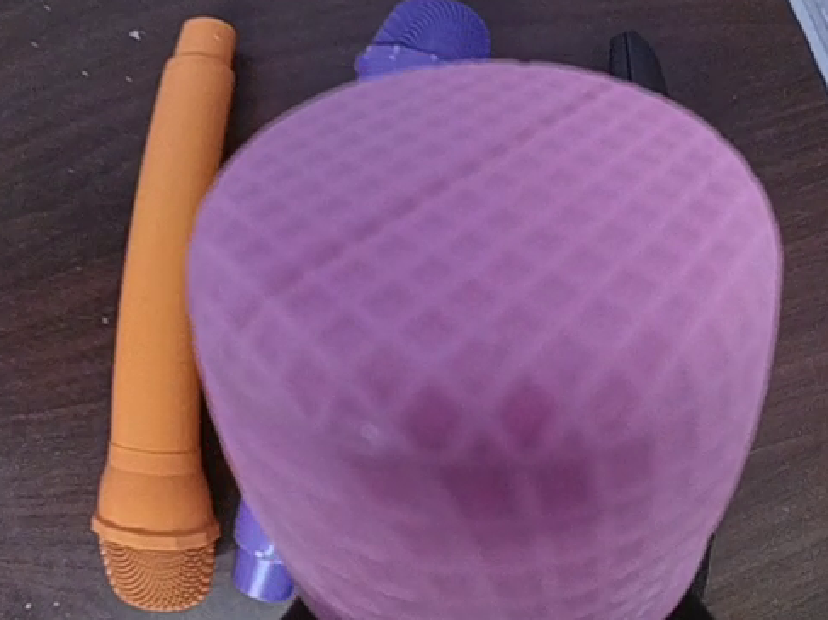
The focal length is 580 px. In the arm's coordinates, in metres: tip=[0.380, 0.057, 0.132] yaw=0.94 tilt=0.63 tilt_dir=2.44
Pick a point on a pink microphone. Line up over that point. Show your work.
Pink microphone: at (487, 282)
Spot straight below the gripper: (495, 537)
Offset right in the picture ≈ -0.002 m
Offset up in the picture ≈ 0.040 m
Picture right, in the arm's axes = (cos(yaw), sin(yaw)) = (cos(0.94), sin(0.94)) = (0.590, 0.808)
Picture up, in the arm's axes = (-sin(yaw), cos(yaw)) = (-0.808, 0.590)
Move = offset right × picture right + offset up × picture up = -0.002 × (0.590, 0.808) + 0.040 × (-0.808, 0.590) = (-0.034, 0.022) m
Goal = tip + move = (0.380, 0.057) + (-0.034, 0.022) = (0.346, 0.079) m
Length of the move = √((-0.034)² + 0.022²) = 0.040 m
Lined up already (within 0.02 m)? 0.040 ≥ 0.02, so no
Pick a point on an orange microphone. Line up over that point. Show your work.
Orange microphone: at (155, 522)
Spot straight below the gripper: (495, 537)
Offset right in the picture ≈ -0.113 m
Offset up in the picture ≈ -0.029 m, ignoring height (the point only appears above the landing spot because of the viewpoint)
Picture right, in the arm's axes = (cos(yaw), sin(yaw)) = (cos(0.94), sin(0.94)) = (0.590, 0.808)
Picture up, in the arm's axes = (-sin(yaw), cos(yaw)) = (-0.808, 0.590)
Move = offset right × picture right + offset up × picture up = -0.113 × (0.590, 0.808) + (-0.029) × (-0.808, 0.590) = (-0.043, -0.108) m
Goal = tip + move = (0.380, 0.057) + (-0.043, -0.108) = (0.337, -0.051) m
Length of the move = √((-0.043)² + (-0.108)²) = 0.116 m
Lined up already (within 0.02 m)? 0.116 ≥ 0.02, so no
